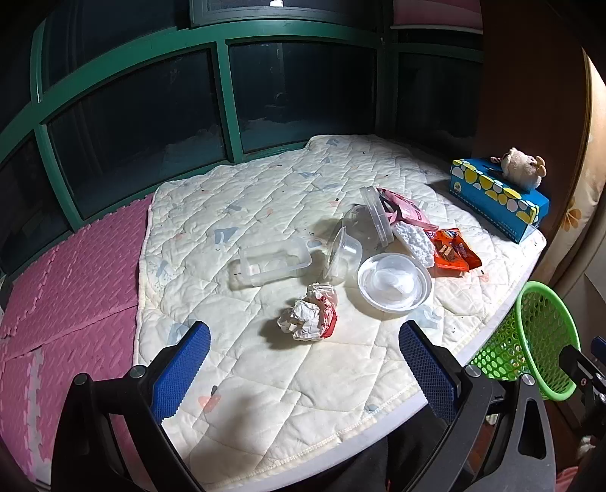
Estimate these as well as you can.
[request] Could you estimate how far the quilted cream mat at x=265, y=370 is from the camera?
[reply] 21.5 centimetres
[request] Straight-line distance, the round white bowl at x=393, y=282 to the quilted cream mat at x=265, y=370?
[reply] 17.4 centimetres
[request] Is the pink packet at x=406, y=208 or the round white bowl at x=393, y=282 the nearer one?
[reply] The round white bowl
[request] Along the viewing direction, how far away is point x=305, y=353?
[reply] 22.8 centimetres
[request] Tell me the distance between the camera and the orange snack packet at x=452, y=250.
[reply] 30.5 centimetres
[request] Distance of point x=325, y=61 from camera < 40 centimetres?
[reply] No
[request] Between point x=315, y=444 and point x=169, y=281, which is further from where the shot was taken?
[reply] Point x=169, y=281
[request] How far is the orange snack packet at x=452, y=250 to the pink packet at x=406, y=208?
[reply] 10.2 centimetres
